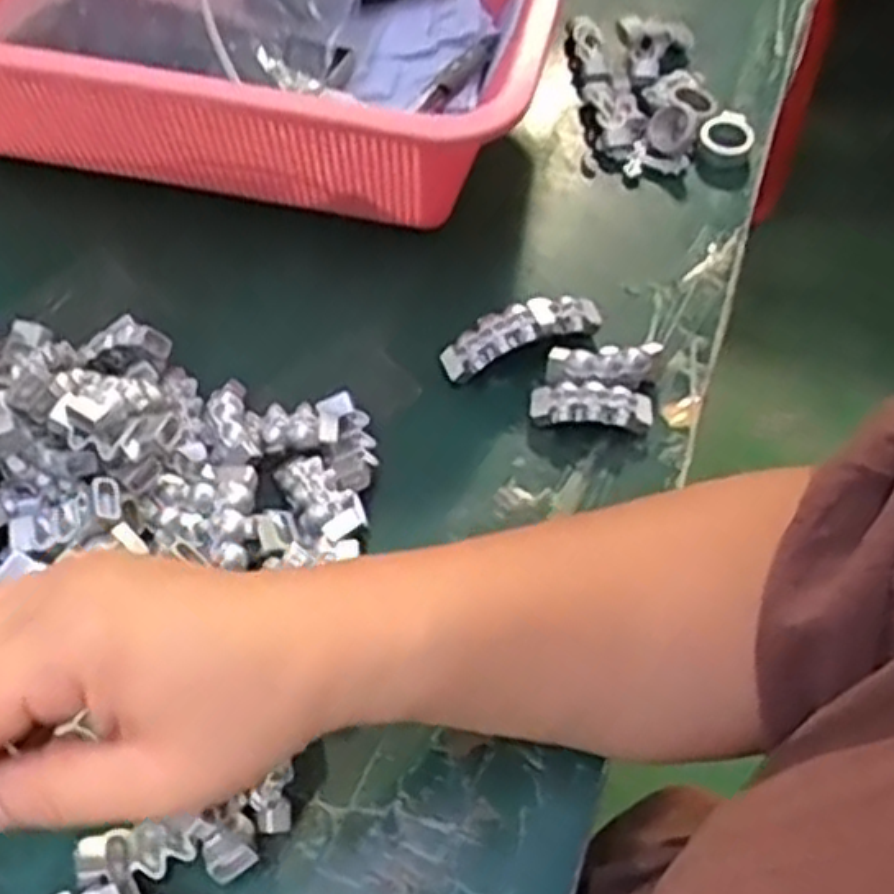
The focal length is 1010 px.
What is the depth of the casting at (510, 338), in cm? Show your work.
Edges: (439, 360), (595, 304)
Actual span: about 7.0 cm
Apparent span = sqrt((595 - 439)^2 + (360 - 304)^2) = 166 px
Distance from the camera = focal length * actual span / apparent span = 1010 * 7.0 / 166 = 42.6 cm
